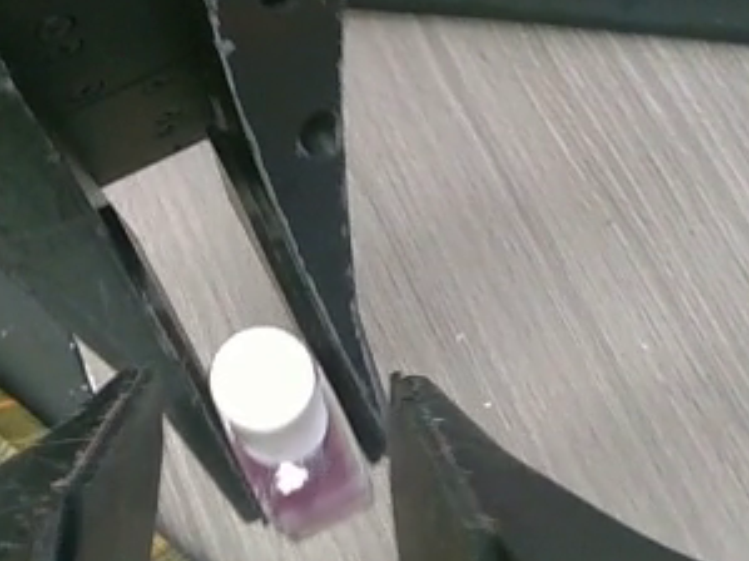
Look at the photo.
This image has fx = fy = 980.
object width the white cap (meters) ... 0.015
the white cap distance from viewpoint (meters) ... 0.143
